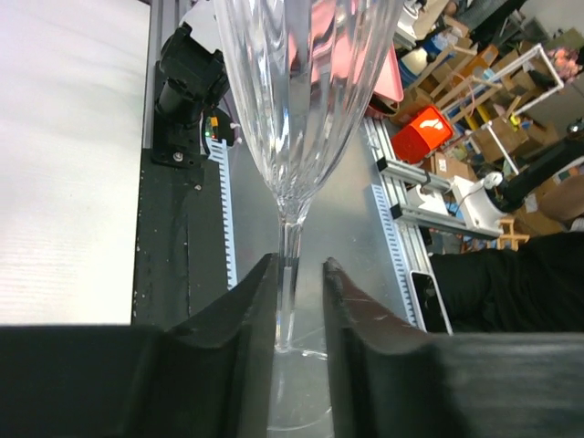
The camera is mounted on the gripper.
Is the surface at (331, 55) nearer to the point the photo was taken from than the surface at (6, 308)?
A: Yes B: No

A

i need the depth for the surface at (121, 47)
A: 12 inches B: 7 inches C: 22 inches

C

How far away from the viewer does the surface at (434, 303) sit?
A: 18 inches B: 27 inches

B

